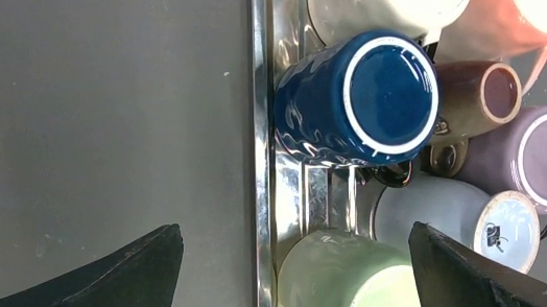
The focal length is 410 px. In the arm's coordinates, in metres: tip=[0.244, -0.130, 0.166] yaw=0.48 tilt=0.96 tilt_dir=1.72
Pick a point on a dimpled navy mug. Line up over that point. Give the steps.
Dimpled navy mug: at (356, 103)
Spot straight below the gripper: (206, 213)
Offset right in the image ≈ 0.068 m
Offset up in the image ≈ 0.066 m
Image right, in the arm's axes = (cos(yaw), sin(yaw)) = (cos(0.48), sin(0.48)) = (0.887, 0.462)
Image up, in the arm's axes = (-sin(yaw), cos(yaw)) = (-0.462, 0.887)
Move = offset right × image right + offset up × image up = 0.068 × (0.887, 0.462) + 0.066 × (-0.462, 0.887) = (0.030, 0.090) m
Target = tip + move = (0.244, -0.130) + (0.030, 0.090) = (0.274, -0.040) m
Distance to move = √(0.030² + 0.090²) = 0.095 m
Already lined up (within 0.02 m)? 0.095 ≥ 0.02, so no
